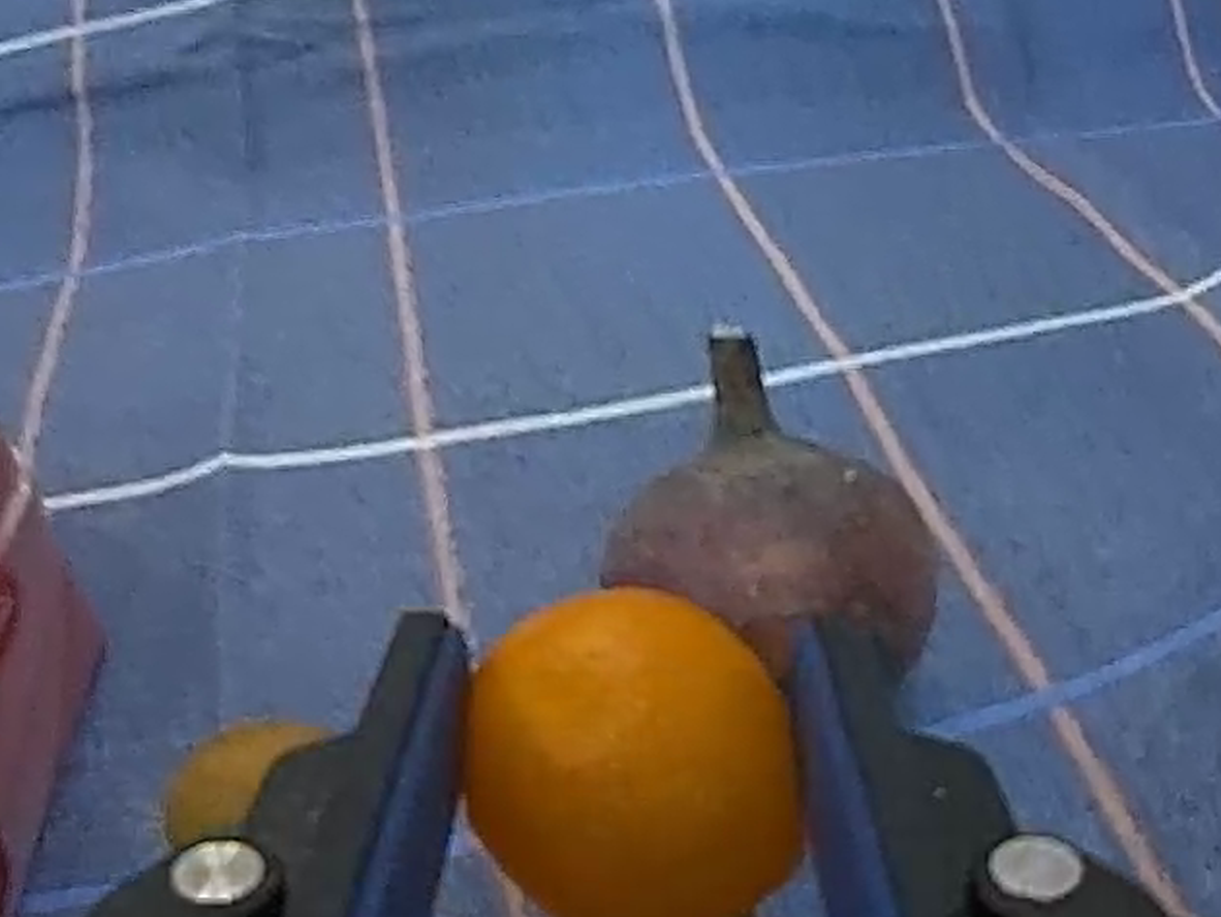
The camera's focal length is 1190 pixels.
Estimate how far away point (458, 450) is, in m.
0.23
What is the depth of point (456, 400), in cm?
24.6
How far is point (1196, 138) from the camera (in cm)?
34.0
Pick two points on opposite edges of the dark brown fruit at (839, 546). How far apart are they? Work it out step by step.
Real size ≈ 4.2 cm
Edge pixels: (682, 463), (935, 598)
Size in pixels = √((935 − 682)² + (598 − 463)²) = 287 px
